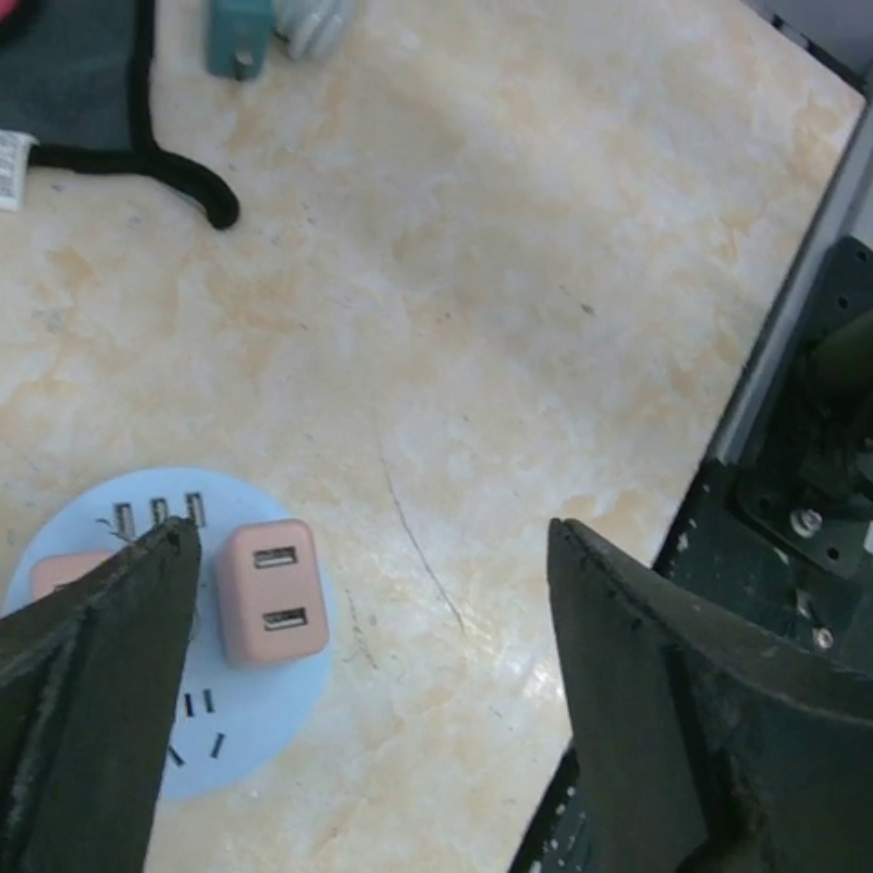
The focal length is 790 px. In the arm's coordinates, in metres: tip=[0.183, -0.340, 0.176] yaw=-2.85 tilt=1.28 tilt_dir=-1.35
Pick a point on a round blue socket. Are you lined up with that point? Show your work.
Round blue socket: pixel (242, 708)
Where the gripper would land if it went straight down: (303, 617)
Gap right in the picture ≈ -0.013 m
Gap up in the picture ≈ -0.022 m
Picture right, in the arm's axes = (cos(yaw), sin(yaw)) = (cos(-2.85), sin(-2.85)) = (-0.958, -0.287)
Picture up, in the arm's axes = (-sin(yaw), cos(yaw)) = (0.287, -0.958)
Move = gap right · picture right + gap up · picture up = -0.013 · (-0.958, -0.287) + (-0.022) · (0.287, -0.958) = (0.006, 0.025) m
Target = tip + move = (0.183, -0.340) + (0.006, 0.025) = (0.189, -0.315) m
Distance to move = √(0.006² + 0.025²) = 0.026 m
Lined up (within 0.02 m)? 0.026 ≥ 0.02, so no
